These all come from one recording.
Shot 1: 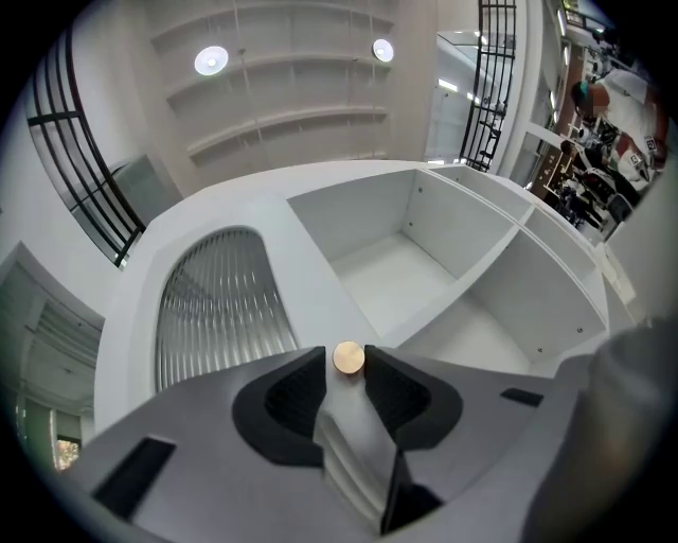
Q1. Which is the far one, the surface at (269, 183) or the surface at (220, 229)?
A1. surface at (269, 183)

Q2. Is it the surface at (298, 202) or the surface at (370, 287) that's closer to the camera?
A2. surface at (298, 202)

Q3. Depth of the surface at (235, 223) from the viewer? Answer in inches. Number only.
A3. 9.3

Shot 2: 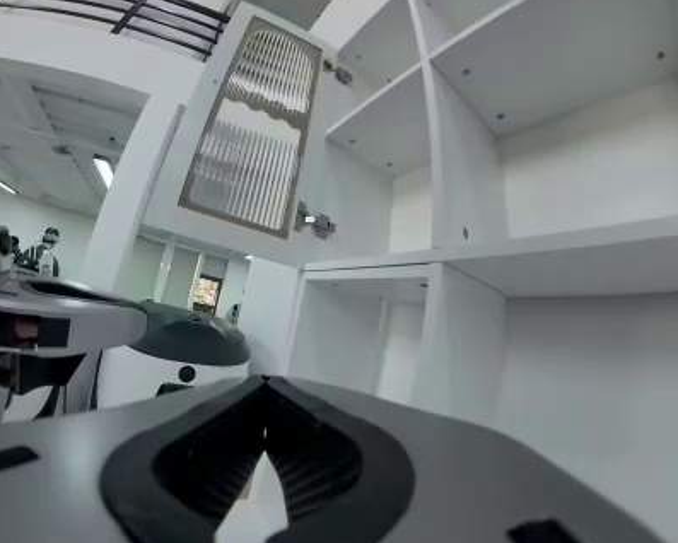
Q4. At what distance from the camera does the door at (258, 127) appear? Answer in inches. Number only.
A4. 17.7

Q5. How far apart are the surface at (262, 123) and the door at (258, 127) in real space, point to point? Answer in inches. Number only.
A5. 0.5

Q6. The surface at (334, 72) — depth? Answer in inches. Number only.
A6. 23.1

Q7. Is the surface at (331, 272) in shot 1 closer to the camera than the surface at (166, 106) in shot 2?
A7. yep

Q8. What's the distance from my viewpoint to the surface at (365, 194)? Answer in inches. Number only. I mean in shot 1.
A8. 15.1

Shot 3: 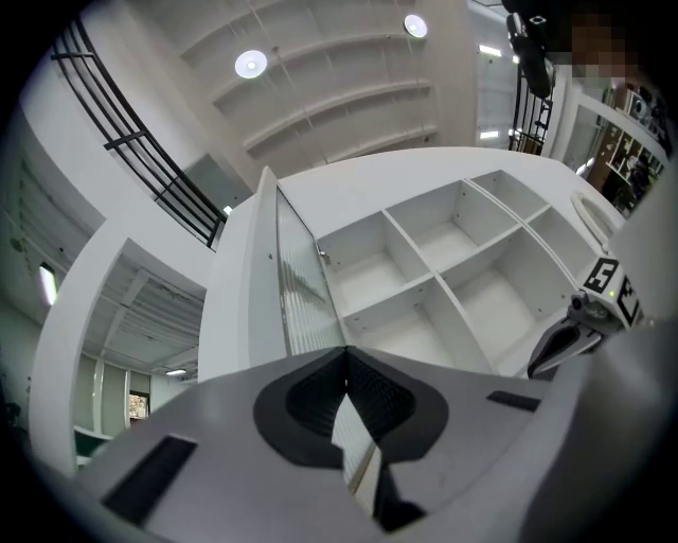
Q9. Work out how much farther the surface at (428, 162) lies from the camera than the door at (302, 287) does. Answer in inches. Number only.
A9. 32.8

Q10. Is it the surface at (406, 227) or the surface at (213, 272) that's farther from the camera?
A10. surface at (213, 272)

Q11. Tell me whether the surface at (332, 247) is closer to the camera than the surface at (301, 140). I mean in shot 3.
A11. yep

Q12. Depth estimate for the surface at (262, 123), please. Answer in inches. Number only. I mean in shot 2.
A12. 17.9

